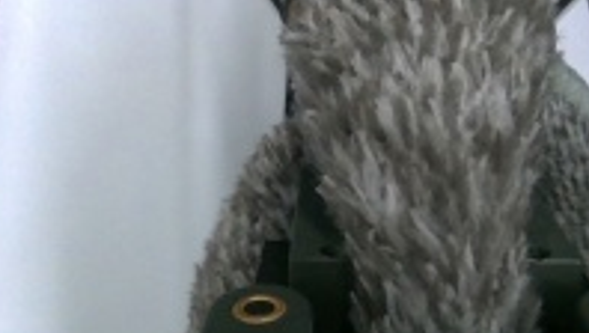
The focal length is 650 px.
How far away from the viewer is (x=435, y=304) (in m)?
0.073

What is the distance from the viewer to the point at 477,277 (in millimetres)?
73

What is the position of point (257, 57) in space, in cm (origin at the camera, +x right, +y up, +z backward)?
(-1.6, 4.7, -28.5)

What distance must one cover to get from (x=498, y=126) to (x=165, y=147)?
21.1 cm

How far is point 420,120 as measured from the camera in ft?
0.258

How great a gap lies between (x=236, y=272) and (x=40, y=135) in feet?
0.620

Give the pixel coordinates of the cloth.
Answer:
[432, 194]

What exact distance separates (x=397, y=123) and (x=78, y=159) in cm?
22.1

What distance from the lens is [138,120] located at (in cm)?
27.9

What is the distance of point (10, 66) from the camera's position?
0.293 metres

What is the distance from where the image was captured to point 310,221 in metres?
0.090

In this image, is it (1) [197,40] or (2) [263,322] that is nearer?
(2) [263,322]

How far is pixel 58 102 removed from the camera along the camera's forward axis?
0.285 m

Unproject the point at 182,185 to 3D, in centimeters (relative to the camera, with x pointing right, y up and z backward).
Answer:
(-4.5, -0.8, -26.8)

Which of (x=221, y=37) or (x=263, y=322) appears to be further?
(x=221, y=37)

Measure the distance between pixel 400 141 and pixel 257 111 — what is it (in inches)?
7.90

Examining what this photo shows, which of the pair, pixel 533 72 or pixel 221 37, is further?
pixel 221 37

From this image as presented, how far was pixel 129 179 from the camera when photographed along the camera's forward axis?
0.271 metres
